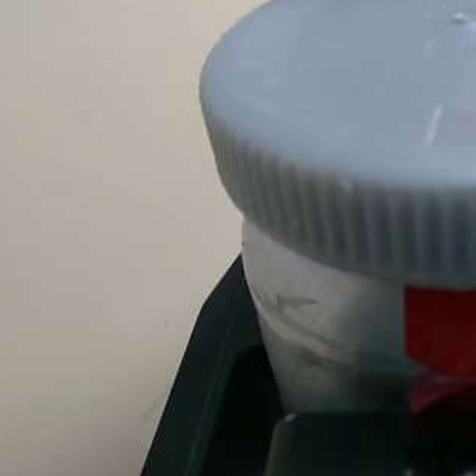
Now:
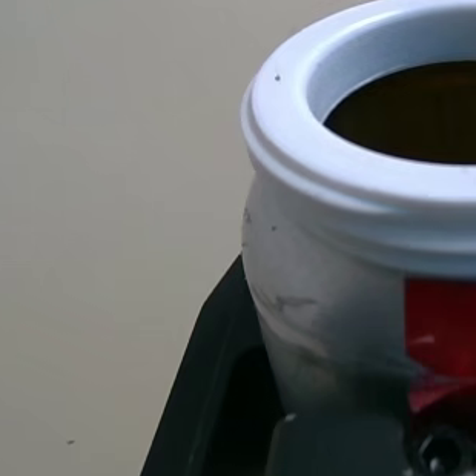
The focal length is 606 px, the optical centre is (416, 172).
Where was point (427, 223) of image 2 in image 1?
moved
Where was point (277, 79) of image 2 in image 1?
moved
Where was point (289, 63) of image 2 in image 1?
moved
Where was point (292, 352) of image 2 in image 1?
on the gripper
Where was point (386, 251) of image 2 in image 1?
moved
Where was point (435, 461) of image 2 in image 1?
on the gripper
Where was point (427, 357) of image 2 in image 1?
on the gripper
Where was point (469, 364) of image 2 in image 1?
on the gripper
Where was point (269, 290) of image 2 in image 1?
on the gripper
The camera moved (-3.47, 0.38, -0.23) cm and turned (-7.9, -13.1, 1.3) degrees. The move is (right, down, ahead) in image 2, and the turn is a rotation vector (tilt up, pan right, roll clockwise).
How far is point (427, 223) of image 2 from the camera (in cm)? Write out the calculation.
Same point in image 1: it moved, so can't triangulate
Estimated depth ~ 5.9 cm
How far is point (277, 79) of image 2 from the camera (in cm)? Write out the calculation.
Same point in image 1: it moved, so can't triangulate
Estimated depth ~ 7.6 cm
